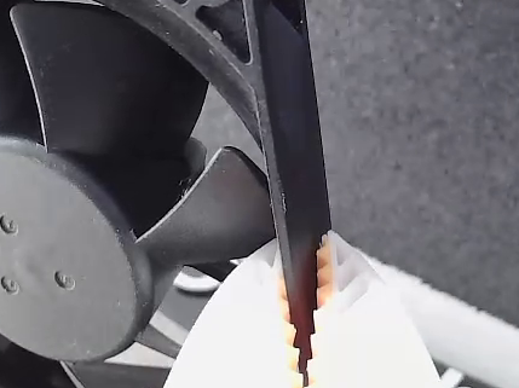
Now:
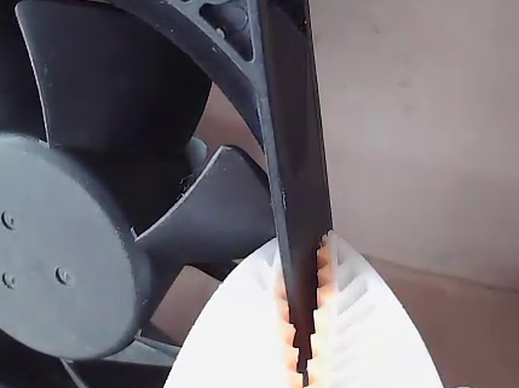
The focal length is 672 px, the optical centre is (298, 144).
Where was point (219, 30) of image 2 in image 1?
moved
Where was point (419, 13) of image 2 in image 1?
out of view
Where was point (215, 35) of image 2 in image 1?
moved
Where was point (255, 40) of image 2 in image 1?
moved
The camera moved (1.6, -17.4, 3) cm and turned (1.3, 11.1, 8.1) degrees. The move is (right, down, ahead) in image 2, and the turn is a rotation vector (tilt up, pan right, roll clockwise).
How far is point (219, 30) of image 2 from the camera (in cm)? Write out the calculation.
In image 1: it moved, so can't triangulate
Depth by eye ≈ 11.1 cm
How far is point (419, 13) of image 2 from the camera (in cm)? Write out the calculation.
In image 1: out of view, so can't triangulate
Depth by eye ≈ 20.7 cm
